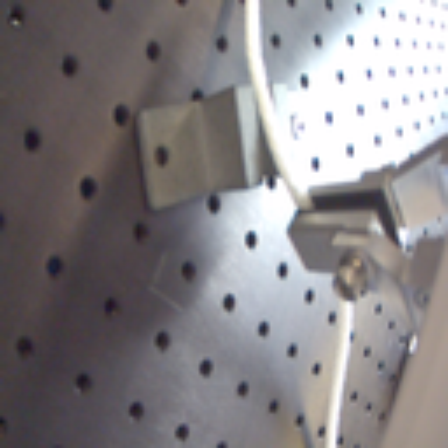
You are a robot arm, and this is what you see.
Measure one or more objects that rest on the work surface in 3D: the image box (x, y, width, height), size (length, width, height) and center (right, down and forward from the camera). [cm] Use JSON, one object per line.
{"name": "grey metal bracket", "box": [136, 88, 137, 122], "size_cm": [4.3, 2.9, 2.8], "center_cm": [-0.7, -2.2, 13.9]}

